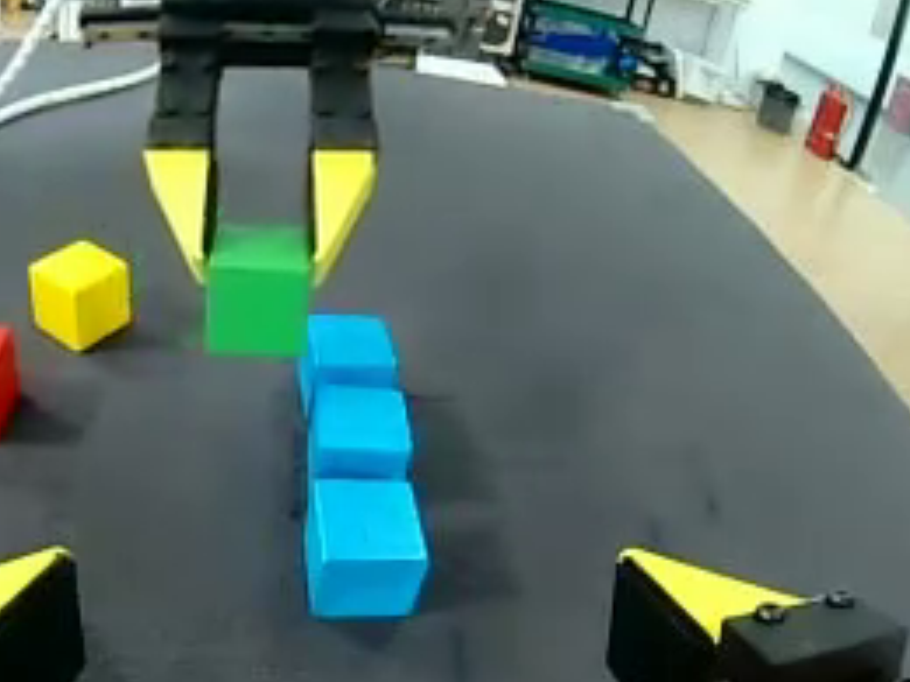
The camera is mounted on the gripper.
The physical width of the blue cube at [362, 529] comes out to 32 millimeters.
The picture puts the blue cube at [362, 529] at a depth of 197 millimeters.
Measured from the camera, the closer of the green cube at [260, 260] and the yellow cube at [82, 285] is the green cube.
